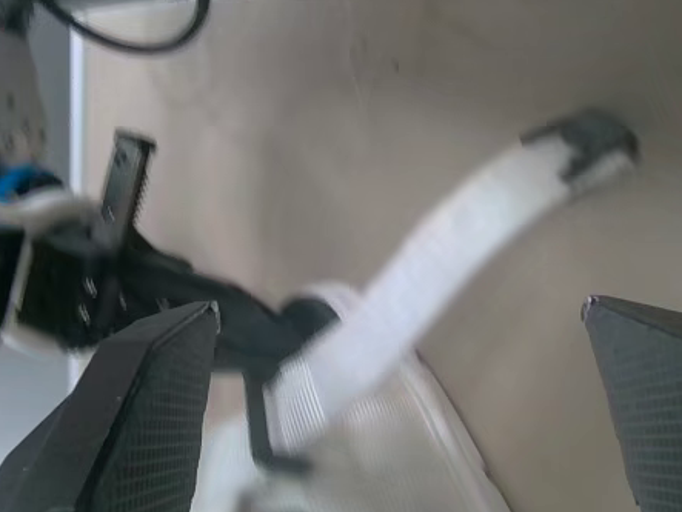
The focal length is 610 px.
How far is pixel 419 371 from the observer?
7.49 inches

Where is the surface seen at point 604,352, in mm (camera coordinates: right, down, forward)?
(43, 16, 98)

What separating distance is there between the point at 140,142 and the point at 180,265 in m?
0.047

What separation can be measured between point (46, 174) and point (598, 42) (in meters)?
0.216

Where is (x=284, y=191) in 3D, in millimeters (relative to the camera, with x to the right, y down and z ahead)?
(-26, -30, 282)

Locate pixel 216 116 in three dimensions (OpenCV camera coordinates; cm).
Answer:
(-6.9, -7.8, 34.7)

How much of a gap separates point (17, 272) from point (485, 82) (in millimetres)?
157

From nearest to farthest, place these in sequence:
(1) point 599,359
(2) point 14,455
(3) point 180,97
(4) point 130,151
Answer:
(2) point 14,455, (1) point 599,359, (4) point 130,151, (3) point 180,97

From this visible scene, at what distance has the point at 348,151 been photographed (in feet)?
0.783

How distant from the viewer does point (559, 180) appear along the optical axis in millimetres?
154

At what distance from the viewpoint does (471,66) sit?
18.2cm

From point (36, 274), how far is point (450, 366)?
0.138 meters

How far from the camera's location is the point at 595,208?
146 millimetres

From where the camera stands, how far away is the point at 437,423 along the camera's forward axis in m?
0.179

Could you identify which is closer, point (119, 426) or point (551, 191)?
point (119, 426)

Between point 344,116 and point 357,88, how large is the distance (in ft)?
0.041

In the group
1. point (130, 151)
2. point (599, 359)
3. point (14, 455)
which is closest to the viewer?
point (14, 455)

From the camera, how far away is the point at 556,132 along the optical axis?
0.155m

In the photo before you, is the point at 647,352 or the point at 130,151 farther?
the point at 130,151

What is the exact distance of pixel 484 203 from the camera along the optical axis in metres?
0.168

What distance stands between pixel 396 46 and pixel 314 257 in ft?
0.294

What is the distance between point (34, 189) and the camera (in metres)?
0.249
